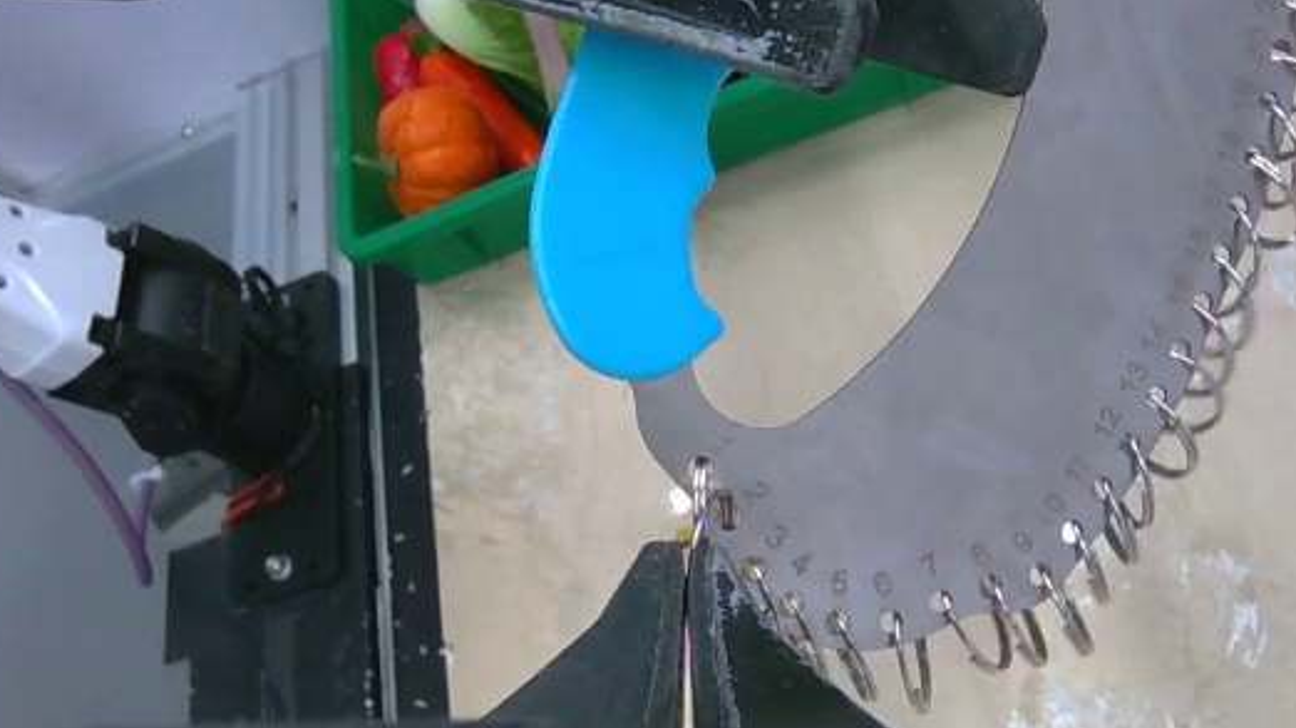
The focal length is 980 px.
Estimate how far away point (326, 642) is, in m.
0.500
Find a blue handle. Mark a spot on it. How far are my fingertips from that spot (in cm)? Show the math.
Where the fingertips would meet: at (688, 562), depth ≈ 14.9 cm
Blue handle: at (624, 180), depth ≈ 14.8 cm
Ahead = object depth - fingertip depth = 14.8 - 14.9 = -0.1 cm
Right of the fingertips ≈ -1.0 cm
Down from the fingertips ≈ -5.8 cm
Total distance = sqrt(ahead^2 + right^2 + down^2) = sqrt((-0.1)^2 + (-1.0)^2 + (-5.8)^2) = 5.9 cm
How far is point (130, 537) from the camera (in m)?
0.569
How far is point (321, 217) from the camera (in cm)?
62.3
